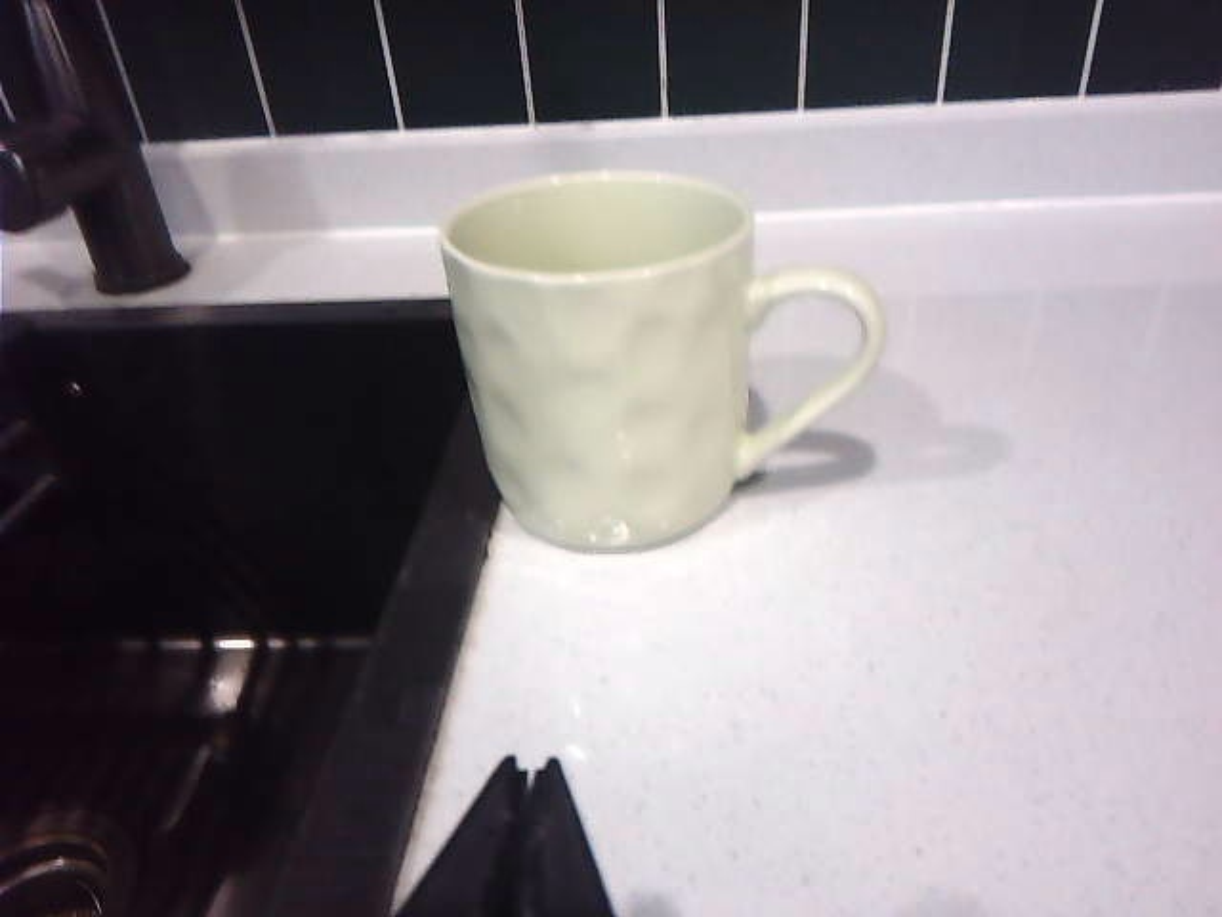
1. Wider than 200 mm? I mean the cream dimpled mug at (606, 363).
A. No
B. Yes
A.
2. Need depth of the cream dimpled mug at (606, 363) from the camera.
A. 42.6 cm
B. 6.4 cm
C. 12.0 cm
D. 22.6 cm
D.
